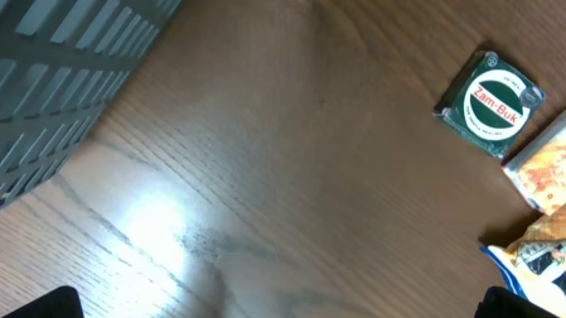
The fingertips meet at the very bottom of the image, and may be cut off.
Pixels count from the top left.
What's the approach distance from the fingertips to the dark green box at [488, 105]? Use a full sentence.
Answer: Along the gripper's pointing direction, the dark green box at [488, 105] lies ahead of the fingertips by 246 millimetres.
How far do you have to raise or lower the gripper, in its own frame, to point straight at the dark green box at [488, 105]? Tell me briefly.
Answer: Go 27 millimetres down.
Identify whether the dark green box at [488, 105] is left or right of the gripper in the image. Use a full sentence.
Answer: The dark green box at [488, 105] is positioned to the gripper's right.
